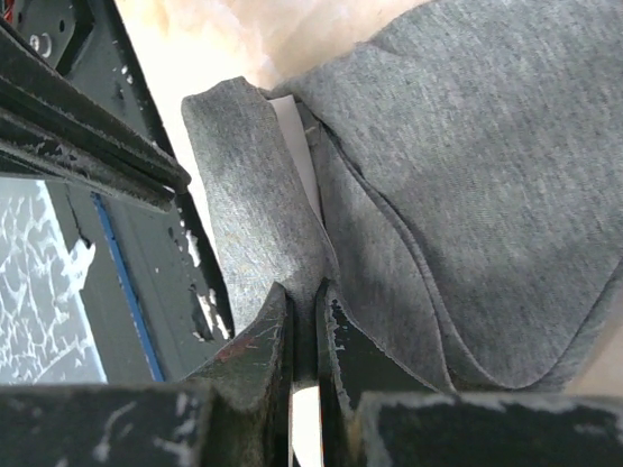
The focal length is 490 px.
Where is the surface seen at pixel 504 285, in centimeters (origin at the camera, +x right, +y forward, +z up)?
(4.9, 12.2, -1.3)

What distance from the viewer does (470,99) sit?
117mm

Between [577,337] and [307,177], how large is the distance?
0.279 feet

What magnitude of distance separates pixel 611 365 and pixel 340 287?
7.0 centimetres

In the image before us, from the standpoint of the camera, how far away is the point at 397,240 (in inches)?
5.31

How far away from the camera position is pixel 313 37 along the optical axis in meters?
0.16

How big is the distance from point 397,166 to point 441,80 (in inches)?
1.02

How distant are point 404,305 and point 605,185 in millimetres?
58

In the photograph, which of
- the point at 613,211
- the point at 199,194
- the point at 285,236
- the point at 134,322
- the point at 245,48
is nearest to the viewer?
the point at 613,211

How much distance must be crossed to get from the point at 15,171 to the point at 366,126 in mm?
91

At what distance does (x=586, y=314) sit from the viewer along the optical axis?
0.11 metres

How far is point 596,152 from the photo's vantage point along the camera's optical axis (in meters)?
0.10

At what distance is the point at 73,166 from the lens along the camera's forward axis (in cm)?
9.7

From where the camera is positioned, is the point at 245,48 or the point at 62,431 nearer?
the point at 62,431

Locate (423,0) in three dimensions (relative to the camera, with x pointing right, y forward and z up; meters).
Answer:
(0.031, 0.132, 0.065)

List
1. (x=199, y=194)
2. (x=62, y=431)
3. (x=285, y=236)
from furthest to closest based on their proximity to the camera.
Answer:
(x=199, y=194), (x=285, y=236), (x=62, y=431)

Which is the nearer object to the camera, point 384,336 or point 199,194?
point 384,336

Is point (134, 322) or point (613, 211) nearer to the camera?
point (613, 211)

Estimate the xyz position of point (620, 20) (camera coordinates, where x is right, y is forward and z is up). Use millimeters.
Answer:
(64, 98, 44)

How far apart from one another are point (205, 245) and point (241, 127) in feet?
0.30

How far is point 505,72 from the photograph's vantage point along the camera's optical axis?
111 millimetres

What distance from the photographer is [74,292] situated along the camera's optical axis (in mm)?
296

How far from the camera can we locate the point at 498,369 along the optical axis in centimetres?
12.6
